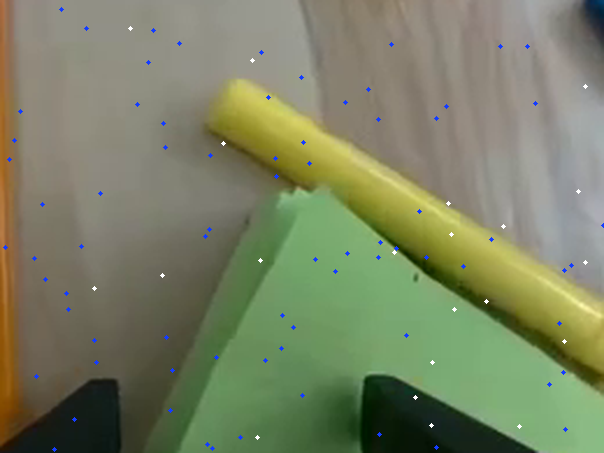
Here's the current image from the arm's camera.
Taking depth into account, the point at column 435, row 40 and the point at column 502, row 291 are 47 mm apart.
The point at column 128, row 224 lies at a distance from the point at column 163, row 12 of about 35 mm.
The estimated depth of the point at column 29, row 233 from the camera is 107 mm.
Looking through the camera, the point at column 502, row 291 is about 130 mm away.
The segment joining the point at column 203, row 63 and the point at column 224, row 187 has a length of 20 mm.
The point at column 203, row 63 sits 123 mm from the camera.
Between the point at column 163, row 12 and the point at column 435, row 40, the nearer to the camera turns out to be the point at column 163, row 12.
